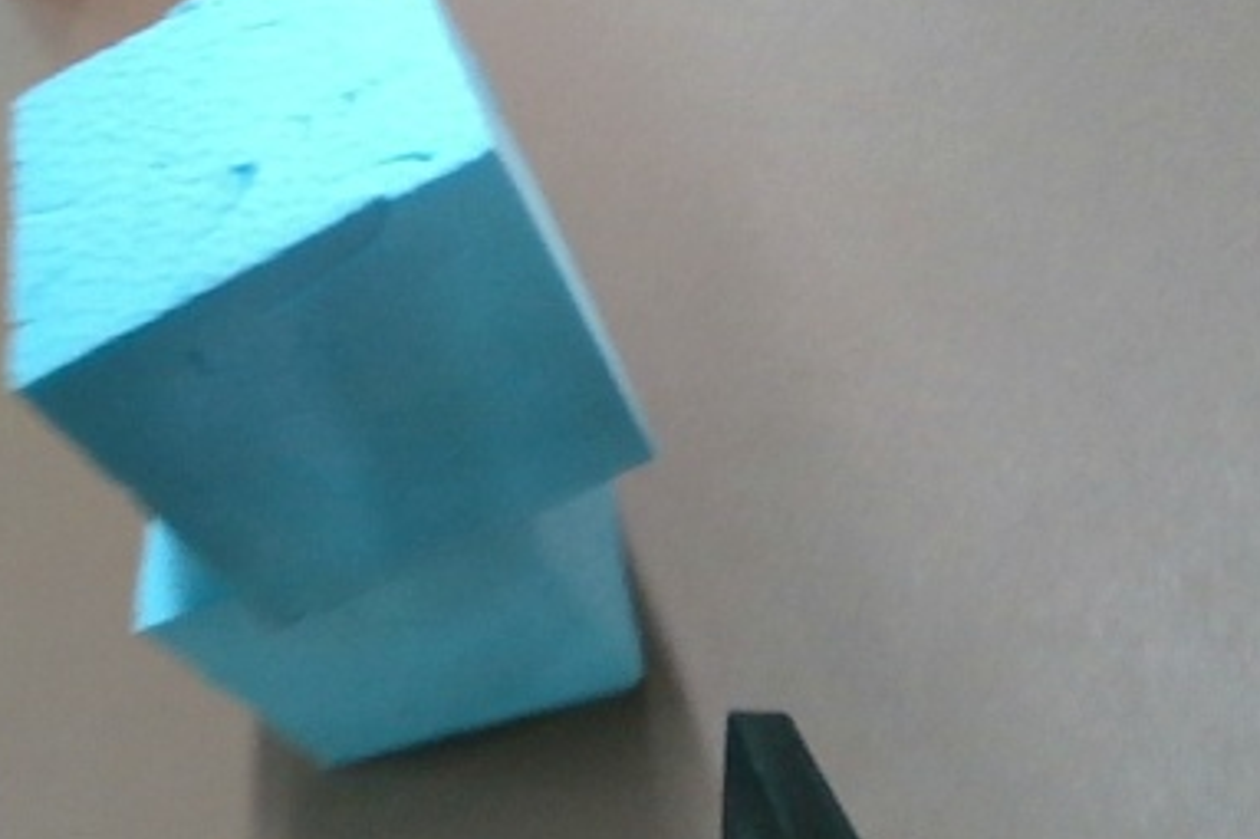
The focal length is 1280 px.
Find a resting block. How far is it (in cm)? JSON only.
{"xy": [301, 304], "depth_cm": 13.7}
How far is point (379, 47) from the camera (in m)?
0.147
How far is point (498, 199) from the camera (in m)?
0.132
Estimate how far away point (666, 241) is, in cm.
27.5
